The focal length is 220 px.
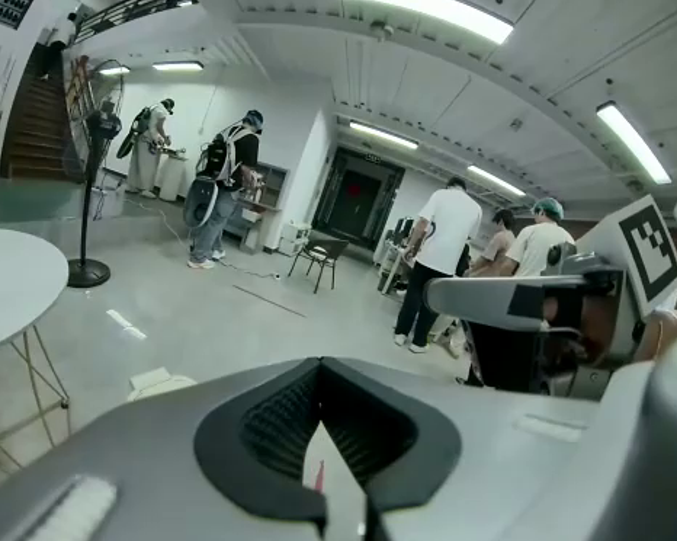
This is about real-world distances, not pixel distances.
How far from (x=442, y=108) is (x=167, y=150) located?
4361mm

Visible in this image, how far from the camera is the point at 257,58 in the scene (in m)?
2.170

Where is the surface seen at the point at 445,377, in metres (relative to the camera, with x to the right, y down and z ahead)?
(0.937, 0.940, 1.750)

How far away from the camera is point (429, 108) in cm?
267.9

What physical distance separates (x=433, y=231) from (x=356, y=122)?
8.588 ft

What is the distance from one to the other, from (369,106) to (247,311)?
149.23 inches

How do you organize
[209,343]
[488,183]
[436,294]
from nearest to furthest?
[436,294] → [209,343] → [488,183]

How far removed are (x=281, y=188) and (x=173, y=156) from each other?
1863 mm

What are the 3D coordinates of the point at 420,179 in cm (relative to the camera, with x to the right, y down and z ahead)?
(187.5, -201.9, 455.7)

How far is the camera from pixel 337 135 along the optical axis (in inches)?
169.28

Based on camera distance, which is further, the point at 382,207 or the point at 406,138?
the point at 382,207

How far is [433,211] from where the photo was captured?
6.044 ft

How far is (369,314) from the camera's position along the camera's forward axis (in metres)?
2.515

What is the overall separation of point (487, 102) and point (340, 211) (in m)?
3.448

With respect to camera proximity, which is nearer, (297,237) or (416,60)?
(416,60)

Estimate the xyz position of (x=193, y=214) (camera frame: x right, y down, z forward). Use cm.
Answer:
(-134.9, -51.1, 175.3)

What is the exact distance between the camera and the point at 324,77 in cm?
263.7

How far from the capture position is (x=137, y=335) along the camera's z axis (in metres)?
0.905

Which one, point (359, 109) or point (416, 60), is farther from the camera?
point (359, 109)

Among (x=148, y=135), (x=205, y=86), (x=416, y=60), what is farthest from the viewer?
(x=205, y=86)

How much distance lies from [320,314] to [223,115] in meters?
3.495

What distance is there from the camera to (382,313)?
2.700 m

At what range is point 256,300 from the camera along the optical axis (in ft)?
6.073
